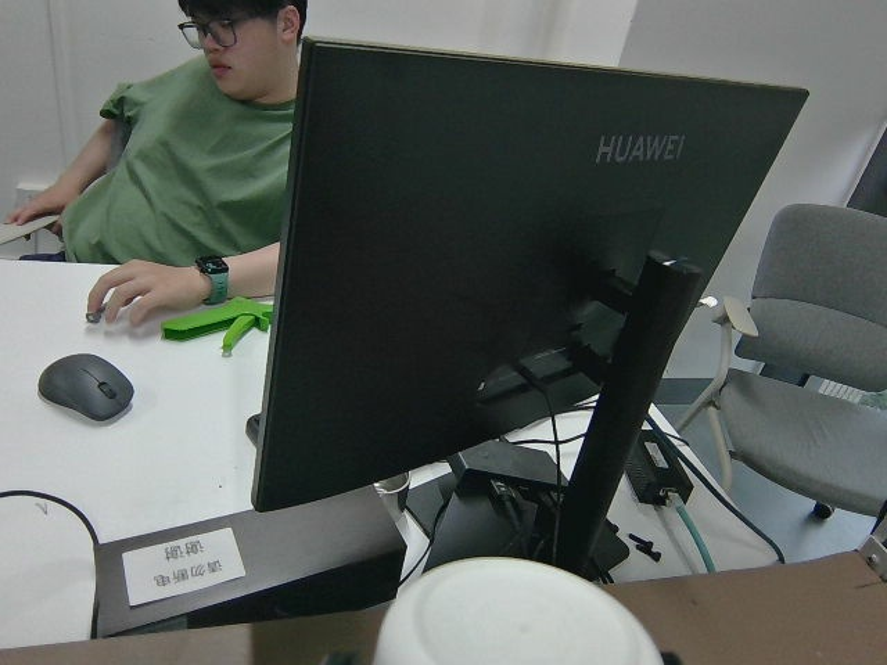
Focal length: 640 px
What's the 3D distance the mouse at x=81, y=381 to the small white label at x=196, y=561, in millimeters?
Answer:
approx. 312 mm
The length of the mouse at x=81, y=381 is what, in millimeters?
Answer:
approx. 99 mm
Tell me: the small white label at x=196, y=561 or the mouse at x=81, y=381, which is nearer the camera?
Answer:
the small white label
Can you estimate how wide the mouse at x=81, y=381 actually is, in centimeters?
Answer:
approx. 6.6 cm
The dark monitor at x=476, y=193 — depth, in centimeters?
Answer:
approx. 38.5 cm
